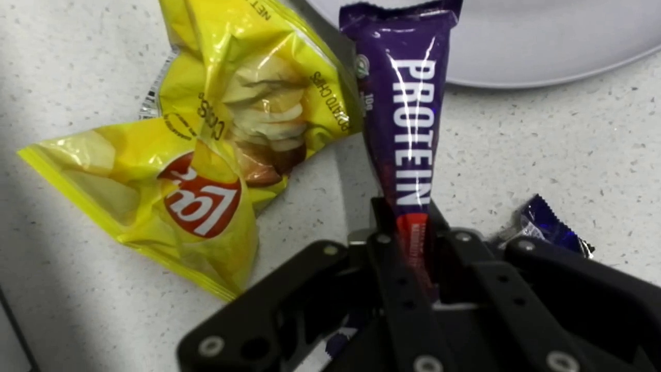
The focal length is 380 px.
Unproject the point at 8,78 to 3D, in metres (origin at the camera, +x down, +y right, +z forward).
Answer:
(-0.061, -0.194, 0.224)

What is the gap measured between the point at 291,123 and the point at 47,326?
25.1cm

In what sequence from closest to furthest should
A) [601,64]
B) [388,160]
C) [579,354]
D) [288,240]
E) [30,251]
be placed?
[579,354] → [388,160] → [601,64] → [288,240] → [30,251]

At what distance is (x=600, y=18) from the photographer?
176 millimetres

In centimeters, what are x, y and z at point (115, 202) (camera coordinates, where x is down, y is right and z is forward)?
(1.0, -10.4, 18.0)

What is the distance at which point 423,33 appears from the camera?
13.4cm

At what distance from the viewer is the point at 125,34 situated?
0.209 meters

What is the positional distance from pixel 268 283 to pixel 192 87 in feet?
0.378

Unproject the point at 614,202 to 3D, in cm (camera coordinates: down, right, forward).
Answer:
(1.2, 15.4, 20.7)

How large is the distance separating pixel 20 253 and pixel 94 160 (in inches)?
6.03

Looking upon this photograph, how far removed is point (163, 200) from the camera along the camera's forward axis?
0.180 metres

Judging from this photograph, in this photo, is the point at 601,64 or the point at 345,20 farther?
the point at 601,64

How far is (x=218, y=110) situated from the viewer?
0.579 ft

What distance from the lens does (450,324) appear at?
0.289 ft

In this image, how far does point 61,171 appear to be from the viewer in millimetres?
164

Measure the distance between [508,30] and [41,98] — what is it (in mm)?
265

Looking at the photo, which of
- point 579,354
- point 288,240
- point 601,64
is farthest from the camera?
point 288,240

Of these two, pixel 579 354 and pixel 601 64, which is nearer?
pixel 579 354

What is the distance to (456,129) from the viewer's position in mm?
205

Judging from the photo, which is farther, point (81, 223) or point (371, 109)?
point (81, 223)

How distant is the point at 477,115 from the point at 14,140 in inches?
10.99

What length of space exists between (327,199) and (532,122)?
12.0 centimetres

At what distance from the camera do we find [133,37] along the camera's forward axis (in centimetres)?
20.9
